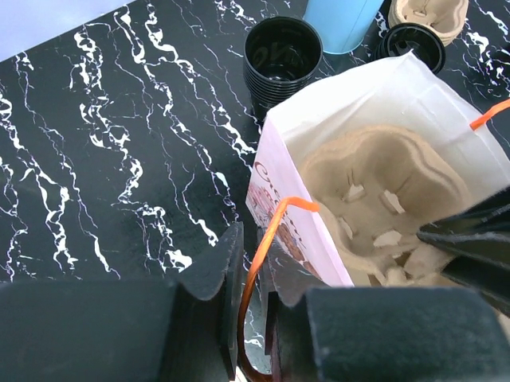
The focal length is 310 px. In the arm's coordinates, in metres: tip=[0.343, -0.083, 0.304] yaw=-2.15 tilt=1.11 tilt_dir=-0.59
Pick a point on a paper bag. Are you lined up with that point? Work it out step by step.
Paper bag: pixel (395, 91)
Spot straight below the gripper: (246, 259)
Error right in the picture ≈ 0.107 m
Error up in the picture ≈ 0.114 m
Picture right, in the arm's axes = (cos(yaw), sin(yaw)) = (cos(-2.15), sin(-2.15)) = (-0.547, -0.837)
Picture up, in the arm's axes = (-sin(yaw), cos(yaw)) = (0.837, -0.547)
Move = error right * picture right + error up * picture up = 0.107 * (-0.547, -0.837) + 0.114 * (0.837, -0.547) = (0.037, -0.152) m
Target = tip + move = (0.343, -0.083) + (0.037, -0.152) = (0.380, -0.235) m
Distance to move = sqrt(0.037^2 + (-0.152)^2) = 0.156 m
Lined up (within 0.02 m)? 0.156 >= 0.02, so no
